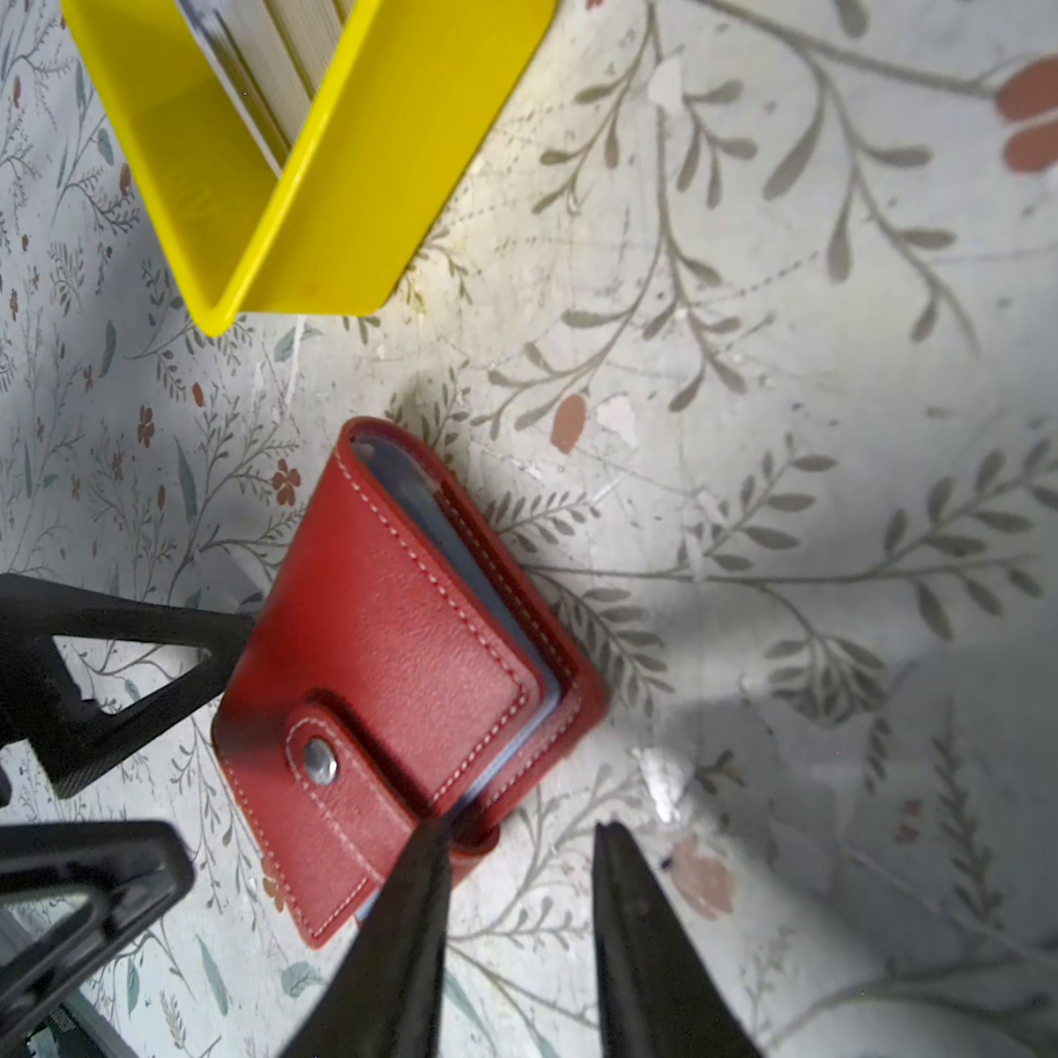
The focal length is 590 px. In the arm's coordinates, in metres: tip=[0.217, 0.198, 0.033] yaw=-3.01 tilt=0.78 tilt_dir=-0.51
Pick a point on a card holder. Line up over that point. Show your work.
Card holder: at (403, 658)
Going straight down, the gripper lands at: (607, 800)
Error right in the image ≈ -0.029 m
Error up in the image ≈ 0.026 m
Image right, in the arm's axes = (cos(yaw), sin(yaw)) = (cos(-3.01), sin(-3.01)) = (-0.991, -0.131)
Image up, in the arm's axes = (-sin(yaw), cos(yaw)) = (0.131, -0.991)
Move = error right · image right + error up · image up = -0.029 · (-0.991, -0.131) + 0.026 · (0.131, -0.991) = (0.032, -0.022) m
Goal = tip + move = (0.217, 0.198) + (0.032, -0.022) = (0.249, 0.176) m
Length of the move = √(0.032² + (-0.022)²) = 0.039 m
Lined up already (within 0.02 m)? 0.039 ≥ 0.02, so no
